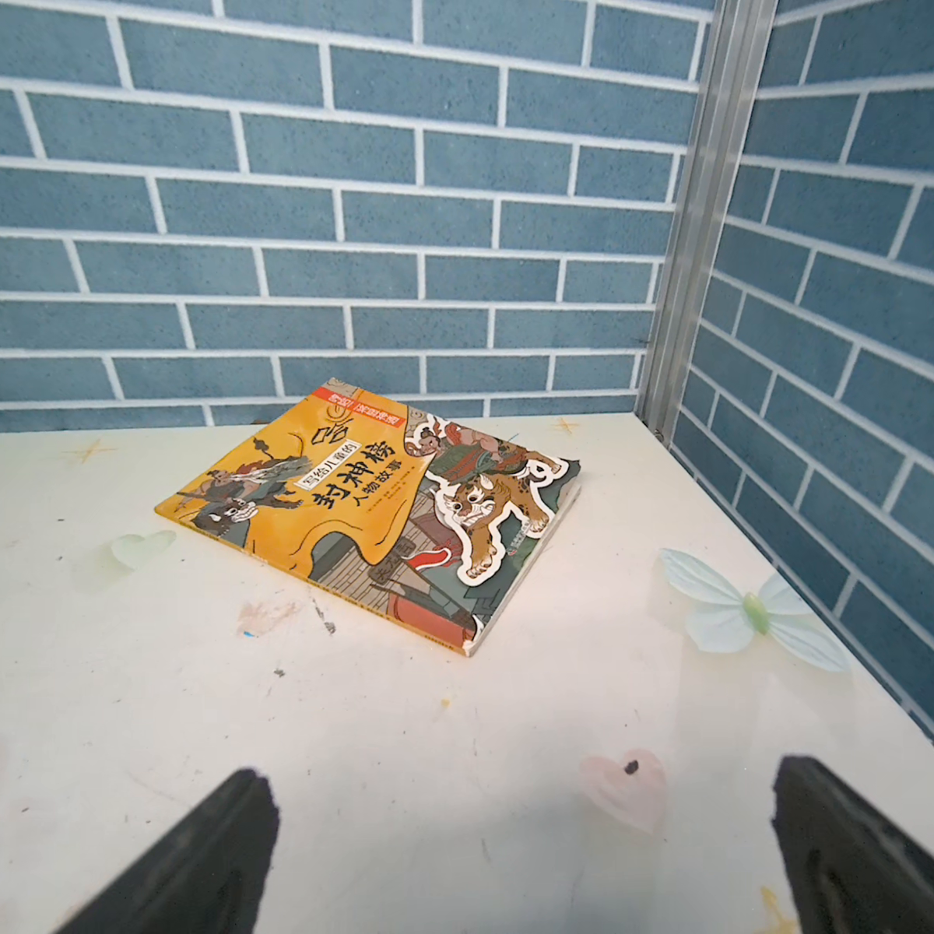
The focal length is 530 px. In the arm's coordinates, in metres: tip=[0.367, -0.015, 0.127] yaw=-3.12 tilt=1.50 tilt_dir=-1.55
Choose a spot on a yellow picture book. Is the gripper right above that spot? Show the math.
Yellow picture book: at (387, 518)
Going straight down, the gripper lands: below the image
Error right in the image ≈ -0.077 m
Error up in the image ≈ 0.228 m
Image right, in the arm's axes = (cos(yaw), sin(yaw)) = (cos(-3.12), sin(-3.12)) = (-1.000, -0.022)
Image up, in the arm's axes = (-sin(yaw), cos(yaw)) = (0.022, -1.000)
Move = error right · image right + error up · image up = -0.077 · (-1.000, -0.022) + 0.228 · (0.022, -1.000) = (0.082, -0.226) m
Target = tip + move = (0.367, -0.015) + (0.082, -0.226) = (0.449, -0.241) m
Distance to move = √(0.082² + (-0.226)²) = 0.240 m
Lined up (within 0.02 m)? 0.240 ≥ 0.02, so no
